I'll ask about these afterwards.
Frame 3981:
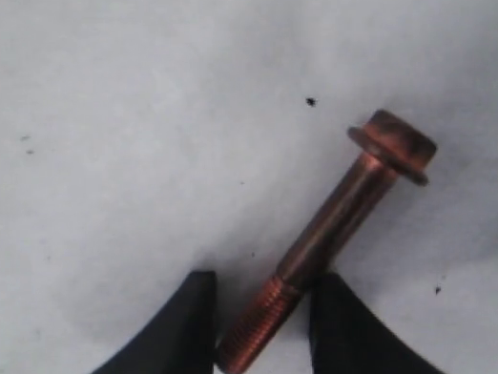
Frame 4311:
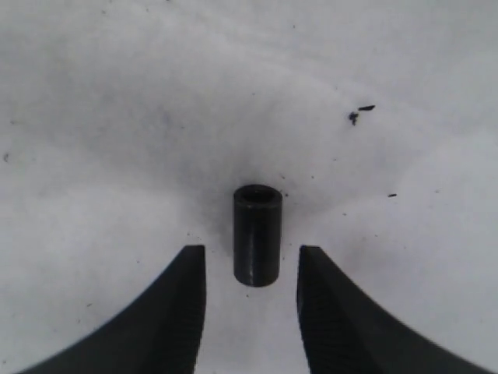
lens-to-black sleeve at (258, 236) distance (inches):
5.2
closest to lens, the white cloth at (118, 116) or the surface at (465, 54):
white cloth at (118, 116)
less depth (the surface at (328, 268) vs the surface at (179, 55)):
surface at (328, 268)
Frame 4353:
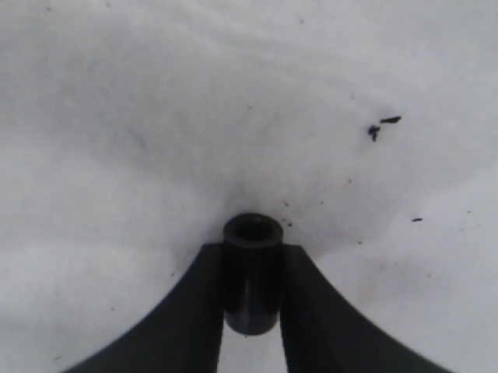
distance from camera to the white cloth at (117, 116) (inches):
3.7
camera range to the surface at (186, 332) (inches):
2.8
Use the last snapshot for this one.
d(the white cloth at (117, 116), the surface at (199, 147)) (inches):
0.9
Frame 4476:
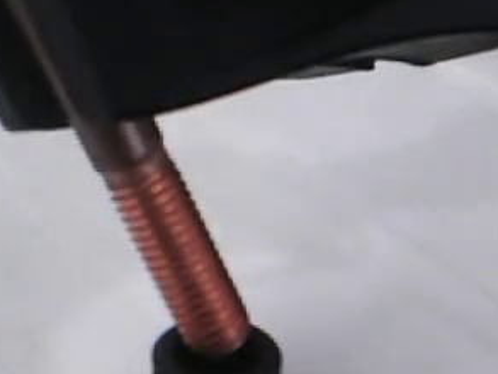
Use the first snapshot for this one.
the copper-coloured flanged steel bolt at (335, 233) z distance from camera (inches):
4.1
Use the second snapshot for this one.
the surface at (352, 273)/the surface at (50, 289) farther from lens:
surface at (352, 273)
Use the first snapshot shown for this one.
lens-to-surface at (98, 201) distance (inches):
4.3
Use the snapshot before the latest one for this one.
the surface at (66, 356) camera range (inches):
4.8
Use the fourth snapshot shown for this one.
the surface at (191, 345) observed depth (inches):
4.2
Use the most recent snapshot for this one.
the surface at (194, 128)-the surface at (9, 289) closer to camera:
surface at (9, 289)
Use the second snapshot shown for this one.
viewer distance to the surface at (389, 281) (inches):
6.9
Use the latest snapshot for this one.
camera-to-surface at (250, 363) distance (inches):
4.2
